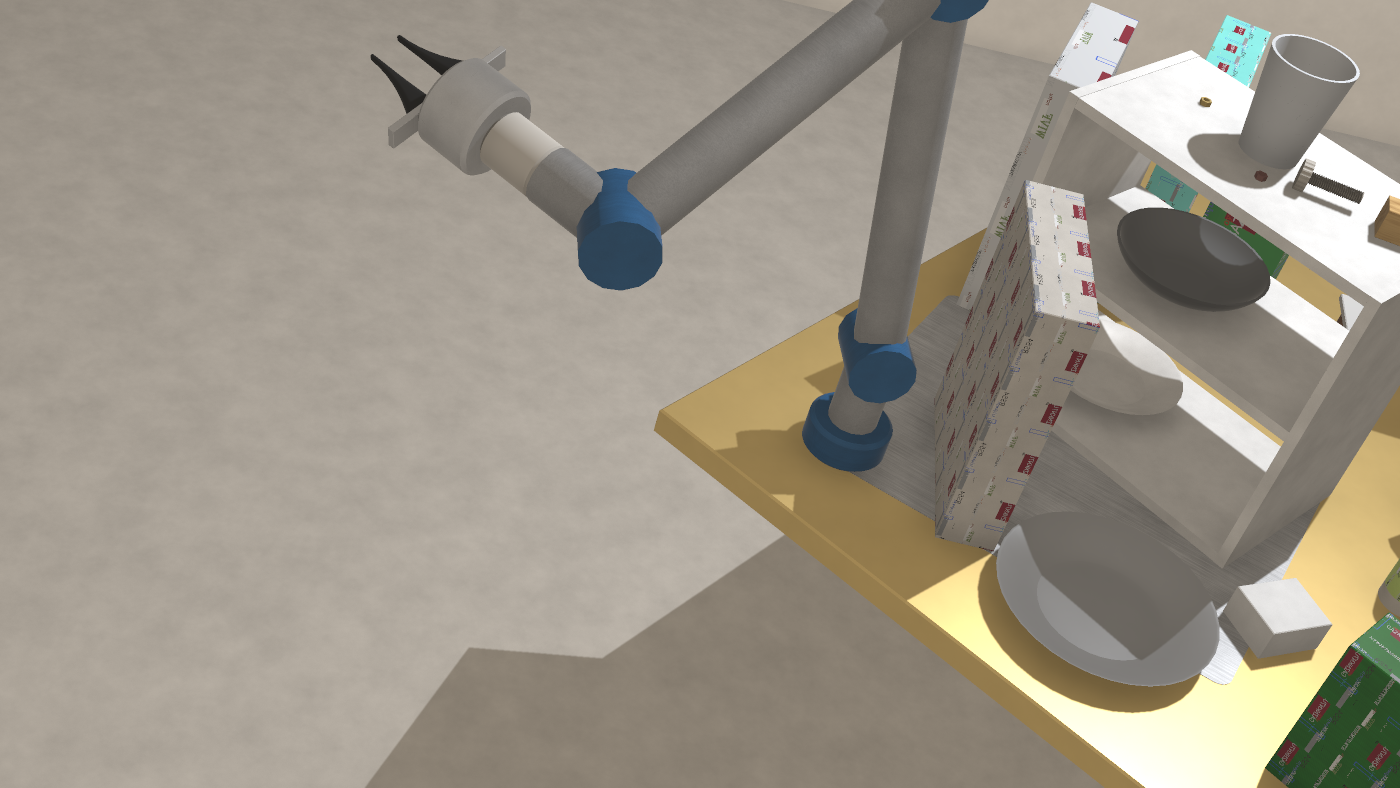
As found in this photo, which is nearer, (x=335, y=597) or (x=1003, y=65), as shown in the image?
(x=335, y=597)

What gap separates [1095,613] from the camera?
1564 mm

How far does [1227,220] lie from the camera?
6.170ft

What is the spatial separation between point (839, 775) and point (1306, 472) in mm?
966

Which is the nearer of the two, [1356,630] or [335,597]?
[1356,630]

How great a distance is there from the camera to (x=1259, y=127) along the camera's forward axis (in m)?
1.579

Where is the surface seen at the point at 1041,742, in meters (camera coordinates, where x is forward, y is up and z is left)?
(2.547, -0.503, -0.492)

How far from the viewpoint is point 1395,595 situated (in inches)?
65.22

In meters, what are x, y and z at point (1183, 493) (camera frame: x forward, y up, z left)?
(1.711, -0.096, -0.468)

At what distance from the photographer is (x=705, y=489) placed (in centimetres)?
279.1

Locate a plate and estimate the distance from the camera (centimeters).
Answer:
[1128,373], 183.6 centimeters

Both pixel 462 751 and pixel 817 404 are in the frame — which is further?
pixel 462 751

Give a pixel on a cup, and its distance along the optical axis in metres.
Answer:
[1295,99], 1.542 metres

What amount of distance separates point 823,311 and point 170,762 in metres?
1.489

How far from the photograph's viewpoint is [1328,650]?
5.264 ft

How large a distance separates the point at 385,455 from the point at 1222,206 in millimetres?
1503

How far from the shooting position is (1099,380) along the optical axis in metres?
1.815

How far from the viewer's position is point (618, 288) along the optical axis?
1278 mm

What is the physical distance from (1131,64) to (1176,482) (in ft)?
8.741
